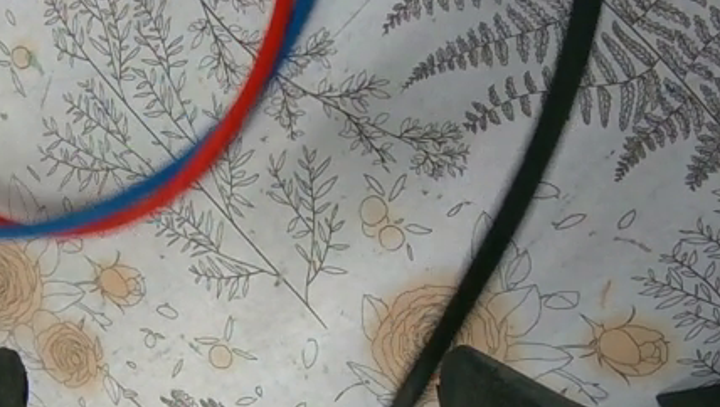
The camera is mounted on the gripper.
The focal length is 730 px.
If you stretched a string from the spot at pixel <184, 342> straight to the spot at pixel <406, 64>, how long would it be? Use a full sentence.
A straight line from the spot at pixel <184, 342> to the spot at pixel <406, 64> would be 124 mm long.
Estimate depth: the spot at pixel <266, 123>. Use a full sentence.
In this image, the depth of the spot at pixel <266, 123> is roughly 244 mm.
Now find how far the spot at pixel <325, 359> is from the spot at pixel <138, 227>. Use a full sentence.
The segment joining the spot at pixel <138, 227> and the spot at pixel <325, 359> has a length of 82 mm.
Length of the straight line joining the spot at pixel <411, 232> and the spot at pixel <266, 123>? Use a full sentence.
The actual distance between the spot at pixel <411, 232> and the spot at pixel <266, 123> is close to 60 mm.
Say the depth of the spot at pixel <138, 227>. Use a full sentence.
The depth of the spot at pixel <138, 227> is 257 mm.
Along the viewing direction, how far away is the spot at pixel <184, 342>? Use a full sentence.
From where the picture was taken, the spot at pixel <184, 342> is about 259 mm away.
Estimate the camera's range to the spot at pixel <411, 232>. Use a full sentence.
The distance from the camera to the spot at pixel <411, 232> comes out to 240 mm.
